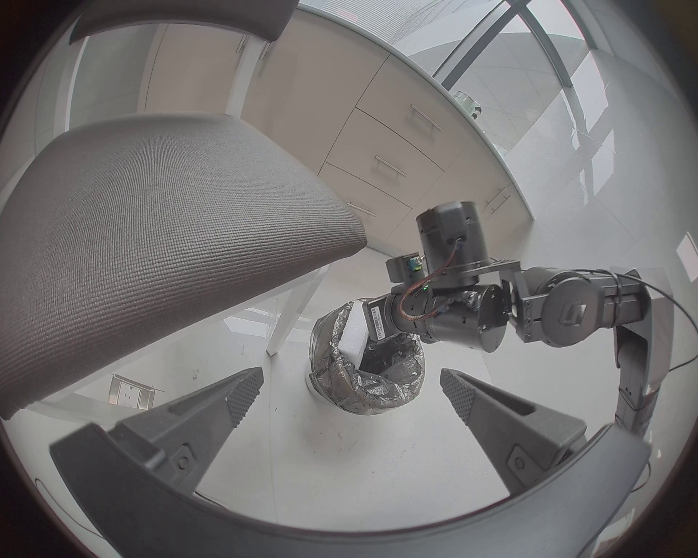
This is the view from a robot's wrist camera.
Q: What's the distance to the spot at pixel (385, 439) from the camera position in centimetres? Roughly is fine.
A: 46 centimeters
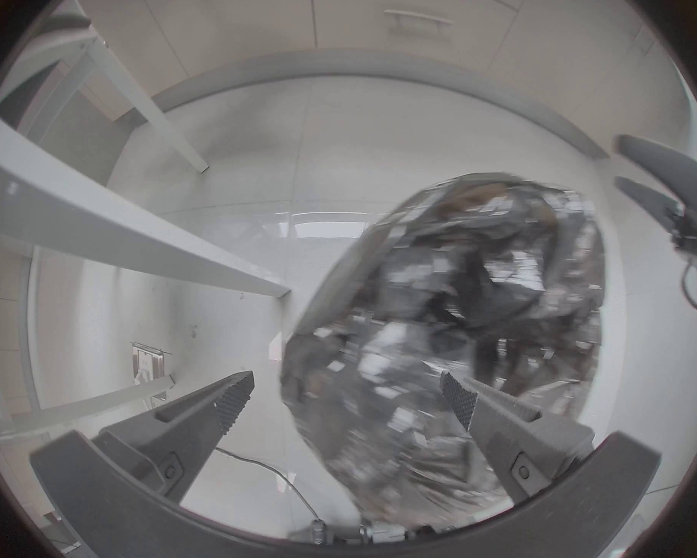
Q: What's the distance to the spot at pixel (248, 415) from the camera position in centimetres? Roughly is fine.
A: 29 centimeters
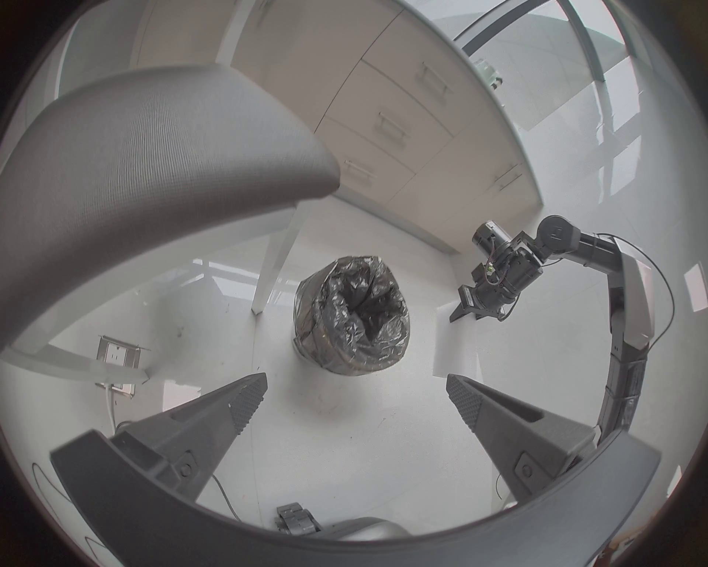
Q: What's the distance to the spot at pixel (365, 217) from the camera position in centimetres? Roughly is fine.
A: 98 centimeters
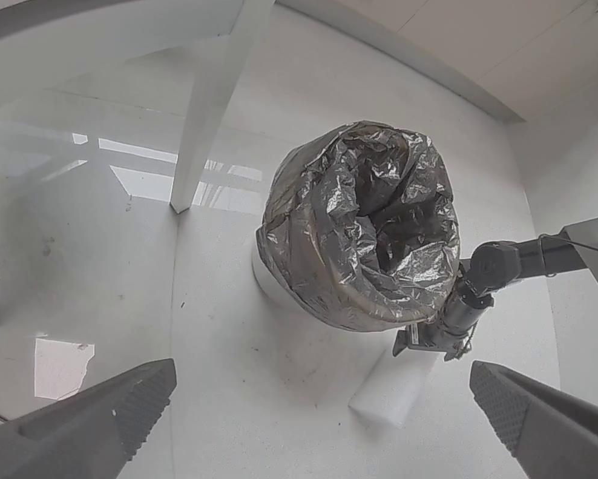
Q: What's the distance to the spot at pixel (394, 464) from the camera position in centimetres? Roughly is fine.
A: 52 centimeters
